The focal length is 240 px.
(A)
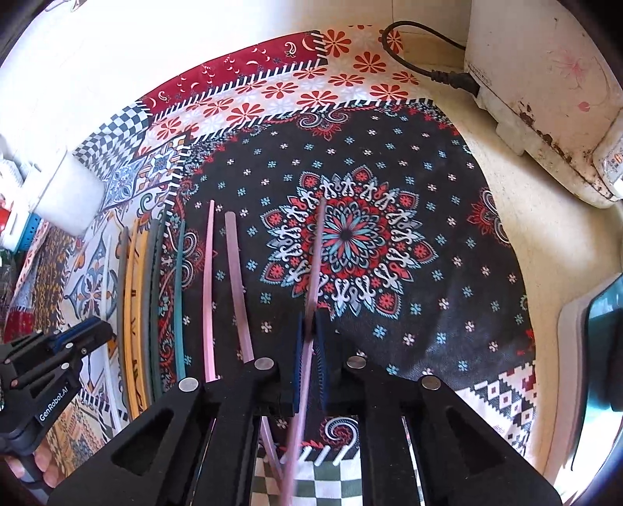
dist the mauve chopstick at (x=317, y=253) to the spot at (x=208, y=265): 2.9in.
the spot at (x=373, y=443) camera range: 1.7in.
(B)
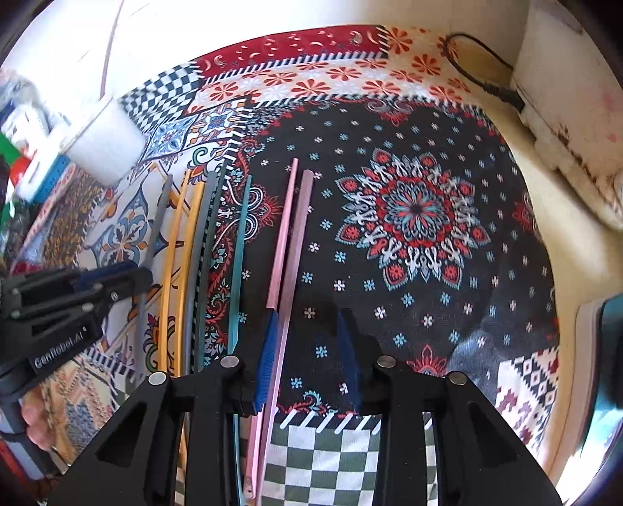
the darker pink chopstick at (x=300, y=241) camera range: 5.8in.
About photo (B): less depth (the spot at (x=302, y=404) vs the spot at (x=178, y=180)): The spot at (x=302, y=404).
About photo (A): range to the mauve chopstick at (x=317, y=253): 5.5in.
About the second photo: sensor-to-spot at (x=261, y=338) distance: 3.6in.
